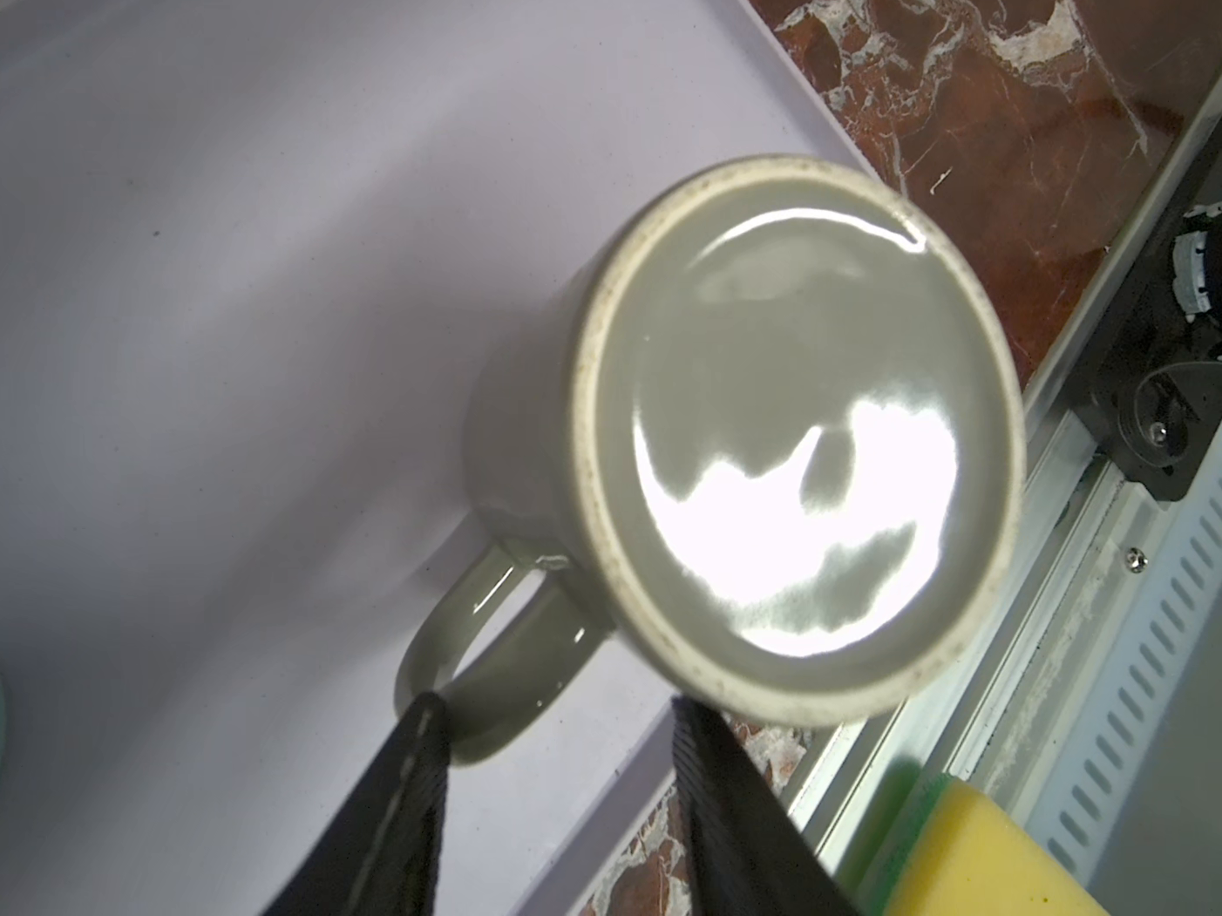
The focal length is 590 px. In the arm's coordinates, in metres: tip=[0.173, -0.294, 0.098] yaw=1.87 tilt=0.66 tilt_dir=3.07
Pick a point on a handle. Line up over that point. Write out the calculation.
Handle: pixel (505, 688)
Where the gripper would land: (557, 730)
Gap right in the picture ~ -0.008 m
Gap up in the picture ~ 0.007 m
Picture right, in the arm's axes = (cos(yaw), sin(yaw)) = (cos(1.87), sin(1.87)) = (-0.295, 0.956)
Picture up, in the arm's axes = (-sin(yaw), cos(yaw)) = (-0.956, -0.295)
Move = gap right * picture right + gap up * picture up = -0.008 * (-0.295, 0.956) + 0.007 * (-0.956, -0.295) = (-0.004, -0.010) m
New position = tip + move = (0.173, -0.294) + (-0.004, -0.010) = (0.169, -0.304) m
Length of the move = sqrt((-0.004)**2 + (-0.010)**2) = 0.011 m
Lined up before the move (within 0.02 m)? 0.011 < 0.02, so yes
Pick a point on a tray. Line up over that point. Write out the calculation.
Tray: pixel (139, 260)
Where the gripper would land: (557, 730)
Gap right in the picture ~ -0.095 m
Gap up in the picture ~ 0.094 m
Picture right, in the arm's axes = (cos(yaw), sin(yaw)) = (cos(1.87), sin(1.87)) = (-0.295, 0.956)
Picture up, in the arm's axes = (-sin(yaw), cos(yaw)) = (-0.956, -0.295)
Move = gap right * picture right + gap up * picture up = -0.095 * (-0.295, 0.956) + 0.094 * (-0.956, -0.295) = (-0.062, -0.119) m
New position = tip + move = (0.173, -0.294) + (-0.062, -0.119) = (0.111, -0.413) m
Length of the move = sqrt((-0.062)**2 + (-0.119)**2) = 0.134 m
Lined up before the move (within 0.02 m)? 0.134 >= 0.02, so no
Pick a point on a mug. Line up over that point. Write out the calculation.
Mug: pixel (743, 434)
Where the gripper would land: (557, 730)
Gap right in the picture ~ 0.021 m
Gap up in the picture ~ 0.043 m
Picture right, in the arm's axes = (cos(yaw), sin(yaw)) = (cos(1.87), sin(1.87)) = (-0.295, 0.956)
Picture up, in the arm's axes = (-sin(yaw), cos(yaw)) = (-0.956, -0.295)
Move = gap right * picture right + gap up * picture up = 0.021 * (-0.295, 0.956) + 0.043 * (-0.956, -0.295) = (-0.047, 0.007) m
New position = tip + move = (0.173, -0.294) + (-0.047, 0.007) = (0.126, -0.287) m
Length of the move = sqrt((-0.047)**2 + 0.007**2) = 0.048 m
Lined up before the move (within 0.02 m)? 0.048 >= 0.02, so no
